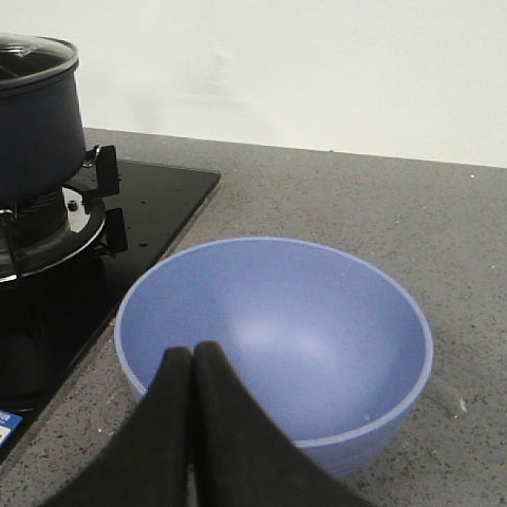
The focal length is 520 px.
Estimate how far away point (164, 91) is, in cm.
65.1
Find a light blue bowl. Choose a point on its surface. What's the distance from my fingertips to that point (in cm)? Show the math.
Where the fingertips would meet: at (198, 382), depth: about 11.7 cm
Light blue bowl: at (323, 337), depth: about 32.0 cm
Forward = object depth - fingertip depth = 32.0 - 11.7 = 20.3 cm
Right of the fingertips: about 7.9 cm
Down from the fingertips: about 2.7 cm
Distance = sqrt(forward^2 + right^2 + down^2) = sqrt(20.3^2 + 7.9^2 + 2.7^2) = 21.9 cm
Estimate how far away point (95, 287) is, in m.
0.395
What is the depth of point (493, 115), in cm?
54.5
